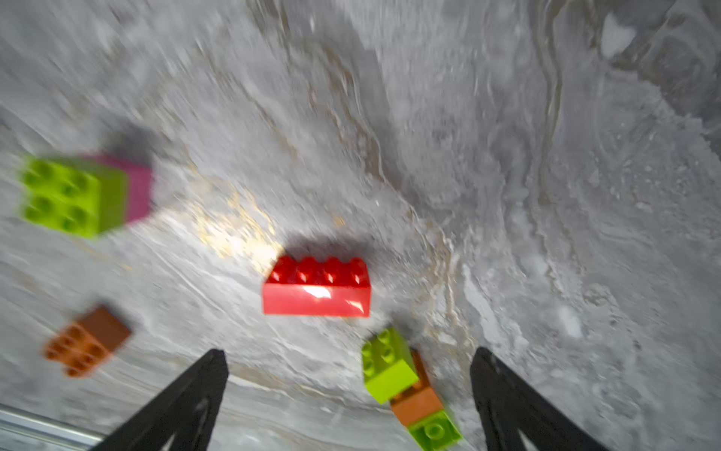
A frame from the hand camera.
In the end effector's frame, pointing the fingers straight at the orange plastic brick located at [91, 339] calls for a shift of 17.9 centimetres left and 5.8 centimetres down.
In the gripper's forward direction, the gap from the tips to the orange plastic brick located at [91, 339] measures 5.7 centimetres.
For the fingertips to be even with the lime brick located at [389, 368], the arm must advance 4.5 centimetres.
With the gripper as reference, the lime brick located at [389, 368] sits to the right.
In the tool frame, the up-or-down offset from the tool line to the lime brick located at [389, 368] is 6.7 centimetres down.
